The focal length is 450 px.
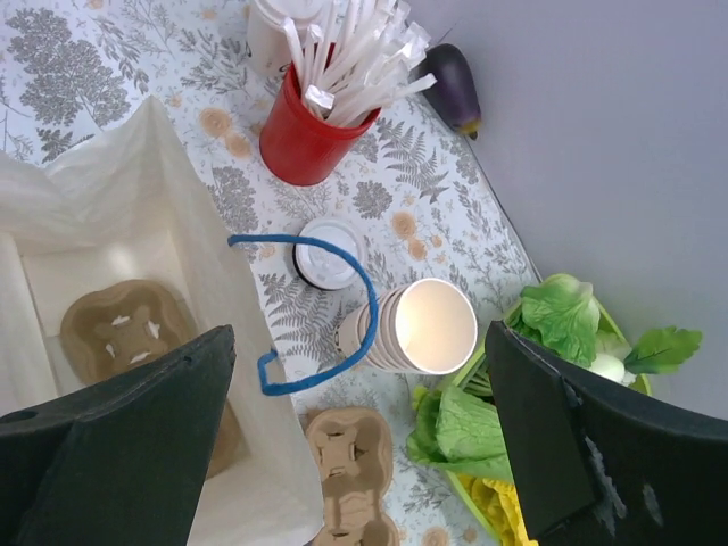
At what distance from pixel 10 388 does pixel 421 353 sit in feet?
1.333

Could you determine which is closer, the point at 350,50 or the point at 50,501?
the point at 50,501

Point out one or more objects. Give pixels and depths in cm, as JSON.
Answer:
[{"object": "brown carrier", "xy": [122, 331], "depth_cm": 47.5}]

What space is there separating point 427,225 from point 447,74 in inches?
8.95

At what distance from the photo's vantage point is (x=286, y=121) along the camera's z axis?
48.5 cm

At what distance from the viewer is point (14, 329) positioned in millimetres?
440

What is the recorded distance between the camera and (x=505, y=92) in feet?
2.172

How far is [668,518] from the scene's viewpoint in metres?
0.063

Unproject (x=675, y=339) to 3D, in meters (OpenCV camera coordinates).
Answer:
(0.397, 0.079, 0.566)

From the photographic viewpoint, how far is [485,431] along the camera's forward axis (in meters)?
0.472

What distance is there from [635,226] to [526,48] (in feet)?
0.937

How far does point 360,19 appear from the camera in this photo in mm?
457

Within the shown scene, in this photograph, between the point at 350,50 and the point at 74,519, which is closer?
the point at 74,519

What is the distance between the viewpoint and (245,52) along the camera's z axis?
604 mm

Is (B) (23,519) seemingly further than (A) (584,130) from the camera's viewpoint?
No

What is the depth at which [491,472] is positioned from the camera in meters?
0.480

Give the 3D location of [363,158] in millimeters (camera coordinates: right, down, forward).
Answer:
(-1, -173, 647)
